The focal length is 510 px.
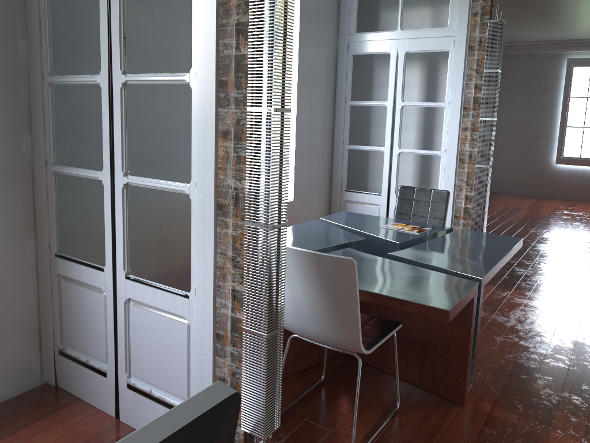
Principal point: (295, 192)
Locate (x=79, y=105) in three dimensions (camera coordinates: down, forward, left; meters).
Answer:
(-0.40, 2.37, 1.00)

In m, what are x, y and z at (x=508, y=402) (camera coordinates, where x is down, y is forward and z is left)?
(1.11, 2.71, -1.14)

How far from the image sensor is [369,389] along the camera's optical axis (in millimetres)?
2791

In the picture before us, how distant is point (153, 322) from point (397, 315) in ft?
4.50

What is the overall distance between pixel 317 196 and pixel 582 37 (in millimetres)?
7055

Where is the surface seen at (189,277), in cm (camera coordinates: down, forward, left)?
(35, 208, 43)

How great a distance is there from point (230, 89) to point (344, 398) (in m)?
1.77

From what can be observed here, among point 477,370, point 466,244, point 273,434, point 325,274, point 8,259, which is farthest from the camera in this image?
point 466,244

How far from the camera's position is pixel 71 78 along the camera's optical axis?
7.72 feet

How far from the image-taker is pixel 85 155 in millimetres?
2383

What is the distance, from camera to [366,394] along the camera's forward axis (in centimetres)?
274

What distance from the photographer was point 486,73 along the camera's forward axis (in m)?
4.24

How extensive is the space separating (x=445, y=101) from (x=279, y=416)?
335 centimetres

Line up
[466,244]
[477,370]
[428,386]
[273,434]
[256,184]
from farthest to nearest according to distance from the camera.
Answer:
[466,244] → [477,370] → [428,386] → [273,434] → [256,184]

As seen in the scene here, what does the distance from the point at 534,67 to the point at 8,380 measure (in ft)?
33.4

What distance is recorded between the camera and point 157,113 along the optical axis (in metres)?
2.08

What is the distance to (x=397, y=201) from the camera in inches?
166

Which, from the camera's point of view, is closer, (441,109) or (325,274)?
(325,274)

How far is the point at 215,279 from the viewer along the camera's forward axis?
78.0 inches

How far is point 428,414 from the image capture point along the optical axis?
2.58m

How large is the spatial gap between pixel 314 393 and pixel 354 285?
98 centimetres

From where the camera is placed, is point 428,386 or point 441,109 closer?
point 428,386

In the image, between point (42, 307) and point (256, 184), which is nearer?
point (256, 184)
